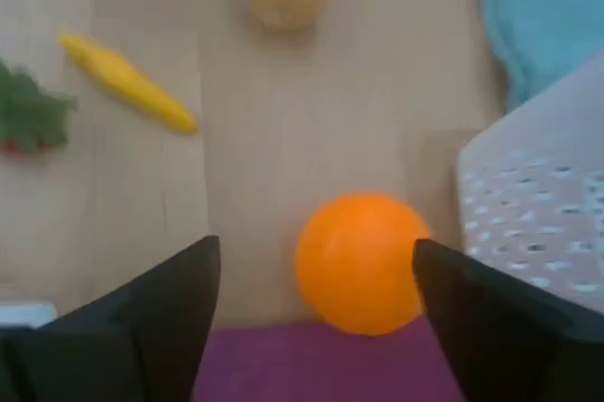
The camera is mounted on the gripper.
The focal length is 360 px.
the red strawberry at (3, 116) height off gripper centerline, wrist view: Up by 1.5 in.
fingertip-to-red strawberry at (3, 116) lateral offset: Left by 4.4 in.
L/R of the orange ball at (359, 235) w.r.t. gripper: Right.
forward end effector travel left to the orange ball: 0.6 in.
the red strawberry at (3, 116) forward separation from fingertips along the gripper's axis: 1.4 in.
